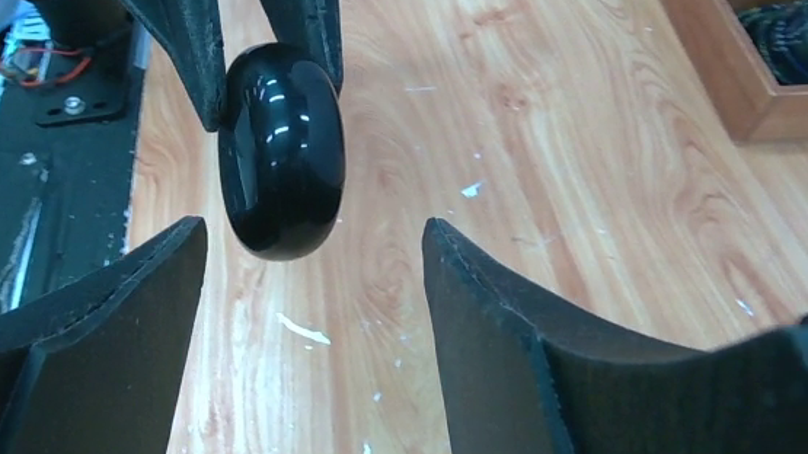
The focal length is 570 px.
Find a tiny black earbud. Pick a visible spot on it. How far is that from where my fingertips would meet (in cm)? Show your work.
Where the fingertips would meet: pixel (313, 232), depth ≈ 14.9 cm
Tiny black earbud: pixel (281, 138), depth ≈ 11.0 cm
Forward = object depth − fingertip depth = 11.0 − 14.9 = -3.9 cm
Right of the fingertips ≈ -0.4 cm
Down from the fingertips ≈ -2.3 cm
Total distance = √(forward² + right² + down²) = √((-3.9)² + (-0.4)² + (-2.3)²) = 4.5 cm
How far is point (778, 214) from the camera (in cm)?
33.5
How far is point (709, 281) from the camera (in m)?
0.32
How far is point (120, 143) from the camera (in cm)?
41.3
